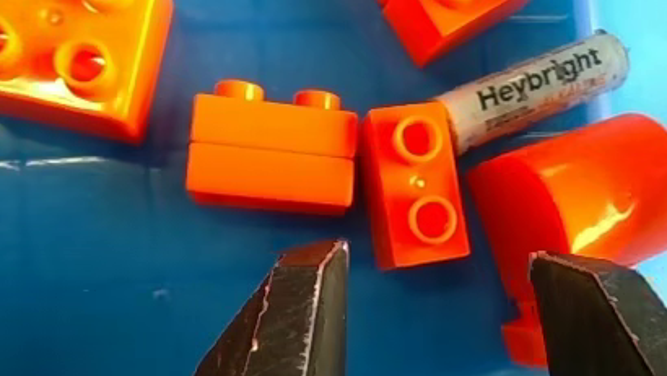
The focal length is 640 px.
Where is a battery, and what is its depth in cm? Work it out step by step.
Position in the image: (529, 93)
Edge pixels: (525, 60), (548, 116)
Size in the image = √((548 − 525)² + (116 − 60)²) = 61 px
Real size ≈ 1.3 cm
Distance from the camera = focal length × real size / size in the image = 640 × 1.3 / 61 = 13.6 cm
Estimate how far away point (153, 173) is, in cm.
13.2
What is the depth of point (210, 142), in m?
0.122
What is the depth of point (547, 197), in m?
0.124
